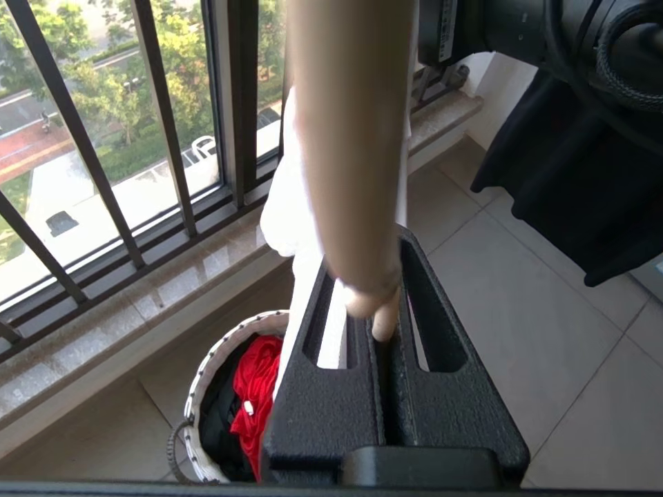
[request] How far from the camera would you say the point at [100, 350] is? Give it in cm.
[reply] 74.0
[request] Is the separation between the point at [251, 428] and the camera under 50 centimetres? Yes or no?
[reply] no
[request] Which object lies further away from the lens, the point at [151, 378] or the point at [161, 247]?
[reply] point at [151, 378]
[request] Relative to the camera, is the point at [147, 439] nearer than the point at [63, 364]? Yes or no?
[reply] no
[request] Not the pixel distance, the real one: how far is the point at [117, 331] from the point at [63, 364]? Give it in cm.
[reply] 9.3
[request] Determine the distance from the point at [251, 428] to the point at [161, 247]. Give it in cm.
[reply] 34.5
[request] Work out how far the point at [117, 331] is from the camera's viewpoint. Give it in cm.
[reply] 75.9
[request] how far is the point at [147, 439] from the point at [151, 378] in real life
Give it in cm.
[reply] 11.6
